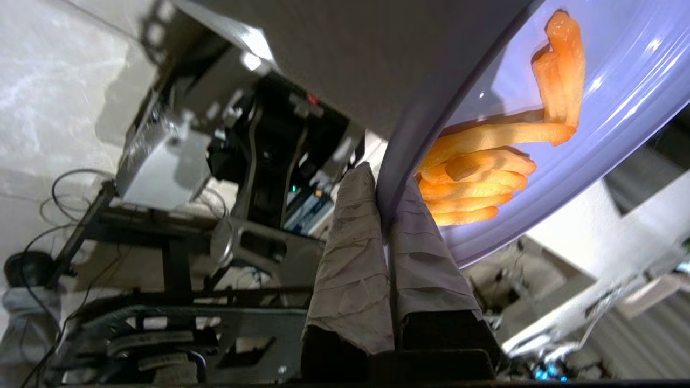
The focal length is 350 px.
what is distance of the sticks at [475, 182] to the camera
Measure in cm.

Roughly 16.1 cm.

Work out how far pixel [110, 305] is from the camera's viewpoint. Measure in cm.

Roughly 31.5 cm.

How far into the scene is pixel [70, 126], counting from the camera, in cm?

Roughly 91.6 cm.

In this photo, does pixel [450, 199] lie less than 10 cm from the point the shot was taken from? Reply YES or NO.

NO.

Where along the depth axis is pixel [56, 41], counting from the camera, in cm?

Roughly 78.3 cm.

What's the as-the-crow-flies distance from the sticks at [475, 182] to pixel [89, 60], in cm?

Roughly 100.0 cm.

